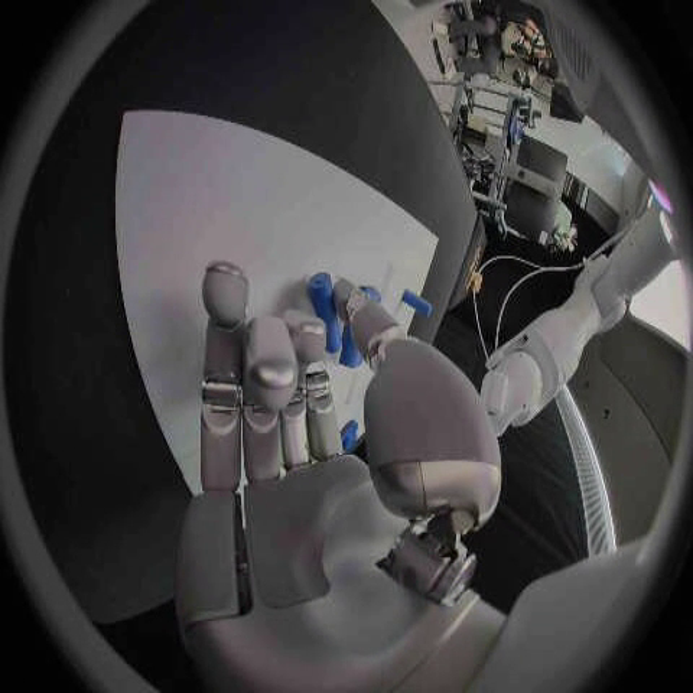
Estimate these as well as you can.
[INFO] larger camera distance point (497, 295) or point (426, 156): Point (497, 295).
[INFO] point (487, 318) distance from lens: 2437 millimeters.
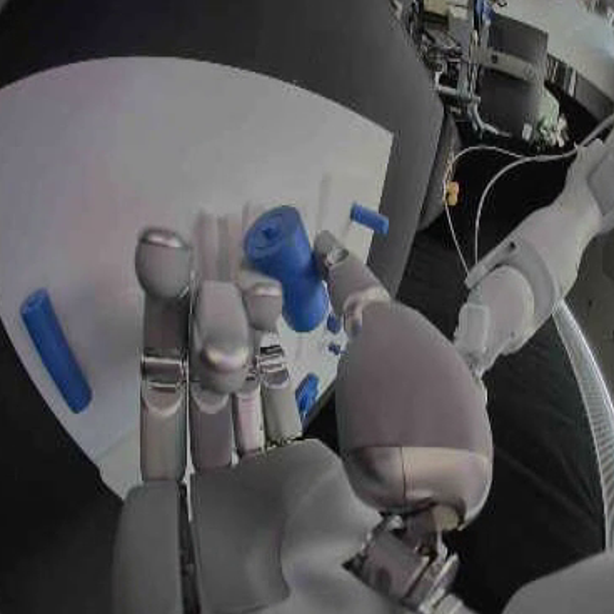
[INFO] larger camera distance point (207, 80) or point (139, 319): Point (139, 319).
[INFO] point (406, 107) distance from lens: 268 millimeters.
